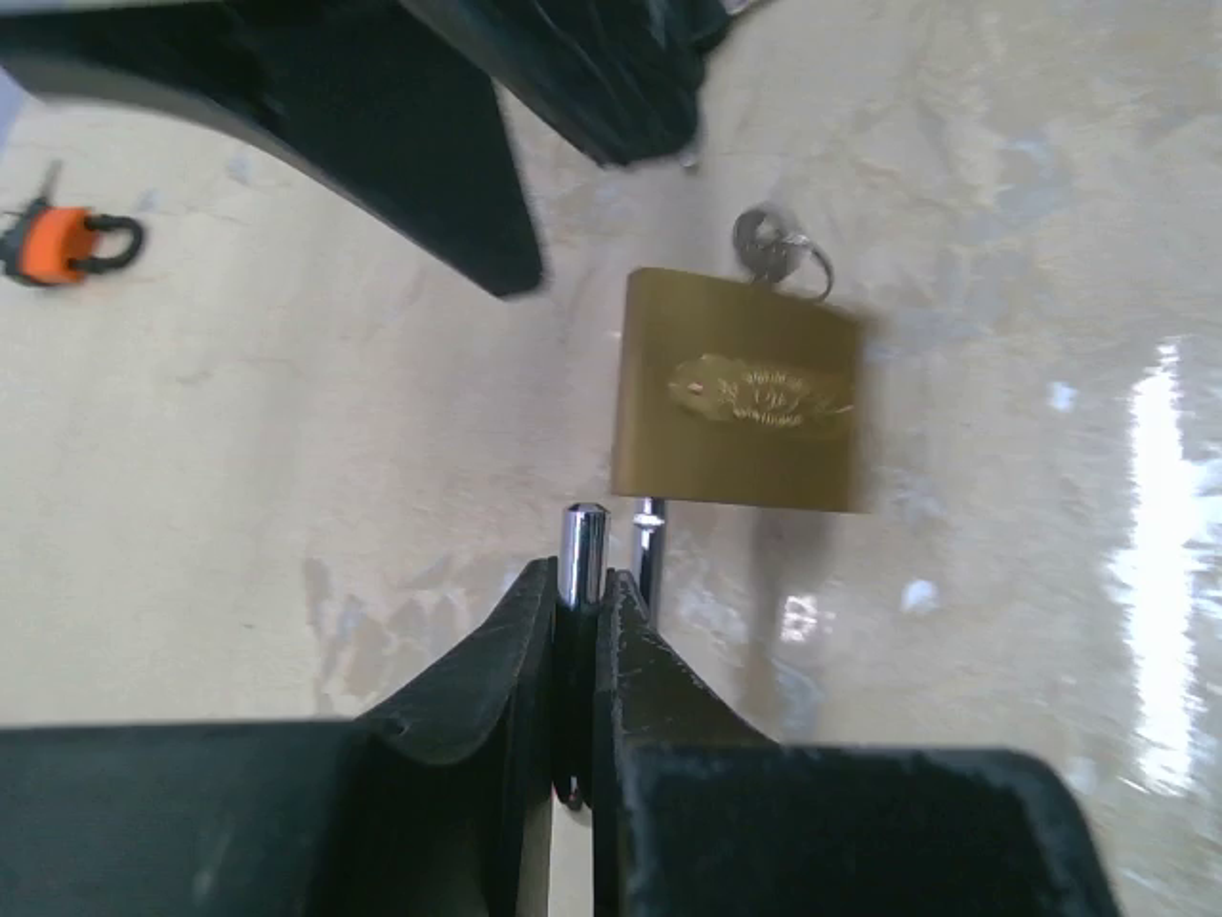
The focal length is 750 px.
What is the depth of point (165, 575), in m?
0.328
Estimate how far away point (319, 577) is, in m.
0.294
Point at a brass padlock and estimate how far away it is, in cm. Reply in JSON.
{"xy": [736, 411], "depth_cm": 16.7}
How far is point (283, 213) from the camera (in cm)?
36.9
